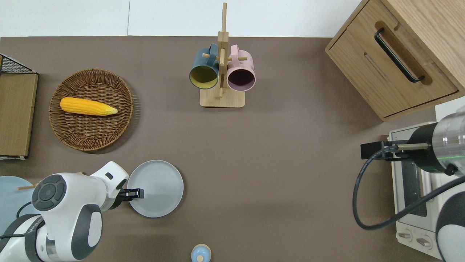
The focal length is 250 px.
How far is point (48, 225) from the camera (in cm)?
47.8
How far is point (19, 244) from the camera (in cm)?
48.7
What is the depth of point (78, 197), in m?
0.51
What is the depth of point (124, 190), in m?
0.70
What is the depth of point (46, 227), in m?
0.48
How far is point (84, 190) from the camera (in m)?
0.53
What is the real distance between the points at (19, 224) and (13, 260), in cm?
6.5
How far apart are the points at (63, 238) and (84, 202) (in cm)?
7.2
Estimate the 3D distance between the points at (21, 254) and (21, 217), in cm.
7.9
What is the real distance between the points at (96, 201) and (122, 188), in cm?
13.3
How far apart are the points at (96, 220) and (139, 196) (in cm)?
19.1
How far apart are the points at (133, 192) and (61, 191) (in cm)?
25.3
